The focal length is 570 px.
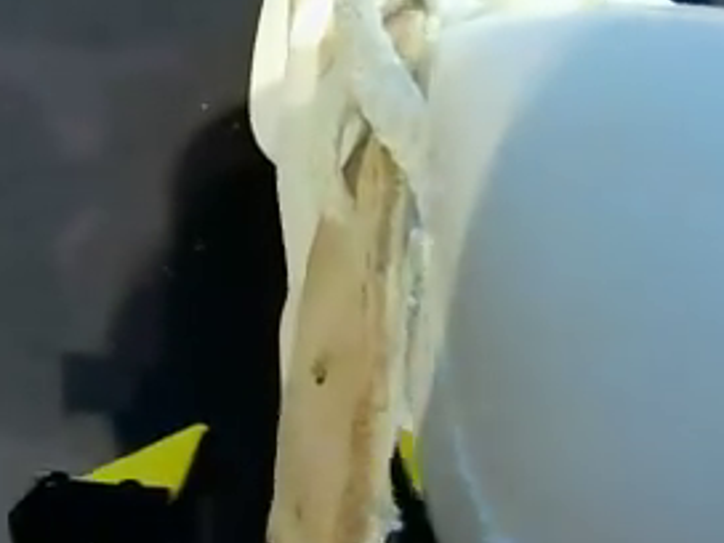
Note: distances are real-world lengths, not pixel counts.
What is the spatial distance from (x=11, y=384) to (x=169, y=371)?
0.053 meters

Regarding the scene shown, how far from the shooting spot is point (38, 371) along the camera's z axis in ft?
0.496

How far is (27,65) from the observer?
0.493ft

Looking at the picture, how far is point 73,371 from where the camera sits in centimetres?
15.3

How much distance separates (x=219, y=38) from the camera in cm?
15.9

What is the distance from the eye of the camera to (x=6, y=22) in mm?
149

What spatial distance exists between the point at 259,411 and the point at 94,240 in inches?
2.78

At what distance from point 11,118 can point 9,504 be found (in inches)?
5.07

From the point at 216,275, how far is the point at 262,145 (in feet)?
0.131

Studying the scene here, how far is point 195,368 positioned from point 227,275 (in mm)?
29

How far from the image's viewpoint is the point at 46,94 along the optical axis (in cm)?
15.1

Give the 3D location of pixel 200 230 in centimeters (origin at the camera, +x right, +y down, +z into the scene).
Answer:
(-4.7, -1.2, 15.9)

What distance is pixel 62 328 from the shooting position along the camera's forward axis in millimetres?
152

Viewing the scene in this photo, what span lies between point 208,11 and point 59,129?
60mm

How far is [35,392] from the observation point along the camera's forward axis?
15.1 cm

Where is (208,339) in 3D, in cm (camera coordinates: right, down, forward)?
(-4.4, 2.0, 15.9)

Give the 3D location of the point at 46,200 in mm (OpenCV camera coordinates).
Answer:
(-96, -20, 152)

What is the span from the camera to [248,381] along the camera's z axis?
0.526ft
